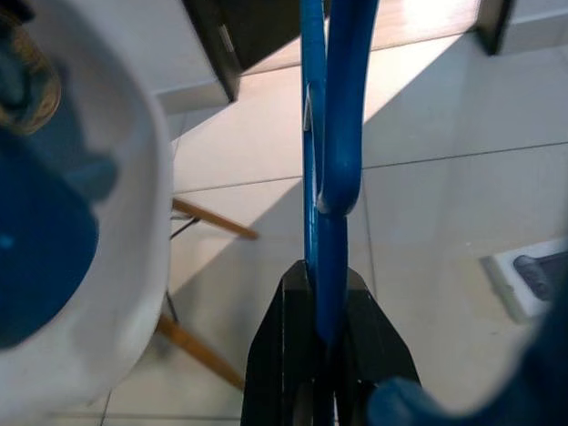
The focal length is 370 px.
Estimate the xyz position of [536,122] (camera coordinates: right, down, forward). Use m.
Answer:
(0.589, -0.212, 0.859)

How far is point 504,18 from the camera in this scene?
3.246 ft

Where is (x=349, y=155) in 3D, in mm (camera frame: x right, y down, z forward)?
(10, -9, 56)

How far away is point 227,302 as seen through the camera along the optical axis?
32.11 inches

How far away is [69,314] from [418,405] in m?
0.465

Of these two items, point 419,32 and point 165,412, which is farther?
point 419,32

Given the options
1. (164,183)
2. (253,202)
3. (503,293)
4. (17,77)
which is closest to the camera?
(17,77)

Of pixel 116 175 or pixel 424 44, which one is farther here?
pixel 424 44

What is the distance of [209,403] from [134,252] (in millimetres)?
453

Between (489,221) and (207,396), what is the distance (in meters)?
0.687

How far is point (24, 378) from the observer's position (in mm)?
405

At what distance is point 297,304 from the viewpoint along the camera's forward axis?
0.076 meters

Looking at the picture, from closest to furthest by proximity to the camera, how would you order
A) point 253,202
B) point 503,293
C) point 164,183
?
point 164,183, point 503,293, point 253,202

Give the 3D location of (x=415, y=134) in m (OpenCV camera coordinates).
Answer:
(0.325, -0.196, 0.914)

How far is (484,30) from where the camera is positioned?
1042mm

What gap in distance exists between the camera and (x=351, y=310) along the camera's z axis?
7.5cm

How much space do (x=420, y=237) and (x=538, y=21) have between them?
731 millimetres

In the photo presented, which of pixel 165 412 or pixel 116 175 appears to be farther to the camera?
pixel 165 412

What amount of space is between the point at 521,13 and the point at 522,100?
0.958 ft

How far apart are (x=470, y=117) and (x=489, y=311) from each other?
0.473 meters

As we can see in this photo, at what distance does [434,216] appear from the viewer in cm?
81.4

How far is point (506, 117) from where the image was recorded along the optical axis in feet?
2.892

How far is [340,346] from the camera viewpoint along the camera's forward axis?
0.071m
